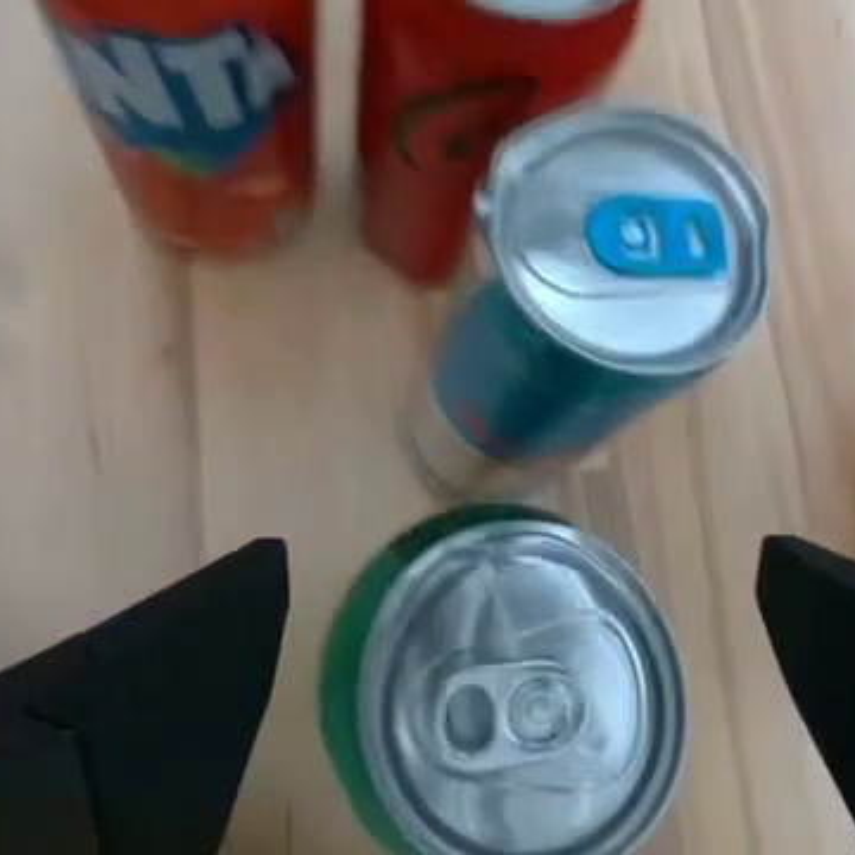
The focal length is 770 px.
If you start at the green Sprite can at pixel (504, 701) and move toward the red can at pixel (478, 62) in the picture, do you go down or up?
Up.

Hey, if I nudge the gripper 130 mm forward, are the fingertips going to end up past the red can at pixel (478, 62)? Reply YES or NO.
YES.

